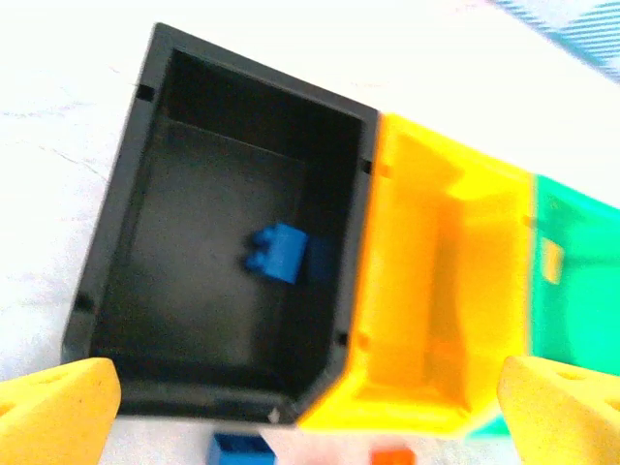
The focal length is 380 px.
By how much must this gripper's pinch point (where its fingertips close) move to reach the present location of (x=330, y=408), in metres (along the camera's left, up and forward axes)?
(-0.013, -0.056, 0.105)

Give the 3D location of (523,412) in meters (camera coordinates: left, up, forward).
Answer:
(-0.049, -0.040, 0.084)

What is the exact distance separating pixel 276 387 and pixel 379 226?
0.353ft

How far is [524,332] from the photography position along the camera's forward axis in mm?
227

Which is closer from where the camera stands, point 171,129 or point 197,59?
point 197,59

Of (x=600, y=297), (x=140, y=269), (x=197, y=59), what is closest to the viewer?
(x=197, y=59)

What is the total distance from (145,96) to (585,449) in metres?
0.185

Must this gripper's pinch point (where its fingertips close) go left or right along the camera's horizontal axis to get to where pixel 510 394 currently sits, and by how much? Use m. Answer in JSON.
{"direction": "right", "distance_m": 0.048}

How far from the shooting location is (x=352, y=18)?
306 millimetres

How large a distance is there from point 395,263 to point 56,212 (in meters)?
0.224

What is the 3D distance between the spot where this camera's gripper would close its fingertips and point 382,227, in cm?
11.7

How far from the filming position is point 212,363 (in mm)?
232

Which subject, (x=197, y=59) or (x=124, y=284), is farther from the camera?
(x=124, y=284)

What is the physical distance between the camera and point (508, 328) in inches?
9.10

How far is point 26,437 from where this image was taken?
6.4 centimetres

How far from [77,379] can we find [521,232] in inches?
9.71

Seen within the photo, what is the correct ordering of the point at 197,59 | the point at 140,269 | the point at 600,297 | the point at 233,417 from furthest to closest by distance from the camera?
the point at 600,297 > the point at 140,269 > the point at 233,417 > the point at 197,59

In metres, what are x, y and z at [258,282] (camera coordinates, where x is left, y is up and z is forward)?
(0.030, -0.032, 0.248)

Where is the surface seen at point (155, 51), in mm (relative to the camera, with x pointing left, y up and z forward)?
(65, 79, 165)

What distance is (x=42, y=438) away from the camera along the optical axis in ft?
0.222

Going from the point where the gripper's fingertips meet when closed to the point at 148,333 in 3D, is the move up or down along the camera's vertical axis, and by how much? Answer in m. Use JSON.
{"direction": "down", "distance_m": 0.023}

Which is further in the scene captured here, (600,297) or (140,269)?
(600,297)

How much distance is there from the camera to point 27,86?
213mm

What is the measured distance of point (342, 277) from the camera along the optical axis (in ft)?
0.612

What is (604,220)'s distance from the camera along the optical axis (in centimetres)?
28.6

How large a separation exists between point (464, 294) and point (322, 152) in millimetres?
140

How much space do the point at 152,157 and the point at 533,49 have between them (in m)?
0.395
